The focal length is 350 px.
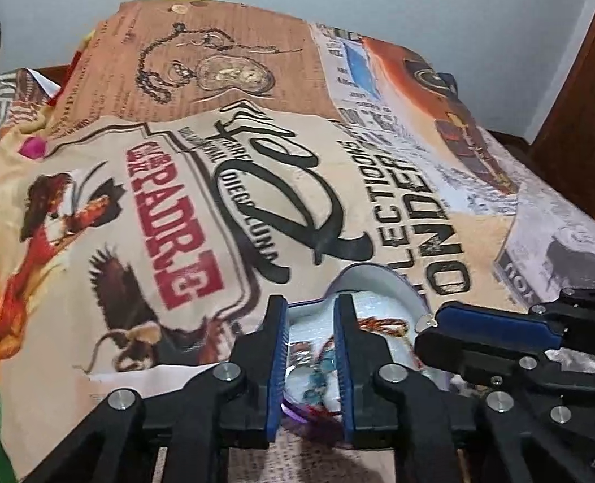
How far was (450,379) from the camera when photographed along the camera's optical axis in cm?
15.0

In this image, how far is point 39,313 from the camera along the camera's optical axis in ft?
0.624

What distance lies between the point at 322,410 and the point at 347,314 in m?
0.060

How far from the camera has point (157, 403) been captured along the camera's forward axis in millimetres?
73

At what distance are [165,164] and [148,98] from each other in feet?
0.729

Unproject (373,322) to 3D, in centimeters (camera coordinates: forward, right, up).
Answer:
(17.9, 4.0, -4.4)

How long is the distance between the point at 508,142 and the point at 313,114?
2.066 m

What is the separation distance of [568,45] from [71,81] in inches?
95.42

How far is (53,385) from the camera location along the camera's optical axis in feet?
0.549

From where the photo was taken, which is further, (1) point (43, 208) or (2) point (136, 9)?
(2) point (136, 9)

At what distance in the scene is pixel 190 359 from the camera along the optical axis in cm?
17.2

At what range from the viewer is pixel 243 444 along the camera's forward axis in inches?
2.70

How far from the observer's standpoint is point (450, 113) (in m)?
0.607

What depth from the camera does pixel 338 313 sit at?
108 mm

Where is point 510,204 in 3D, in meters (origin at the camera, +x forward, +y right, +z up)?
(0.340, 0.241, 0.039)

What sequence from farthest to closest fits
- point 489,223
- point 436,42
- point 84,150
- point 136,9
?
point 436,42 → point 136,9 → point 84,150 → point 489,223

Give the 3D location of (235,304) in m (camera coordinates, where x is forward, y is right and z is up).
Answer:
(0.198, -0.036, -0.037)

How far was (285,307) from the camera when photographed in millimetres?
116

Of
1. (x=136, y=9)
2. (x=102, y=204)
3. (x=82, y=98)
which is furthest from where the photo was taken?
(x=136, y=9)

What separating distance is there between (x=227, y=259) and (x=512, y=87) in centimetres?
210.8

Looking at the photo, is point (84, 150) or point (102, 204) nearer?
point (102, 204)

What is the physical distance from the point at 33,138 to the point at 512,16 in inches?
78.51

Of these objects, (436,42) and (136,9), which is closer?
(136,9)
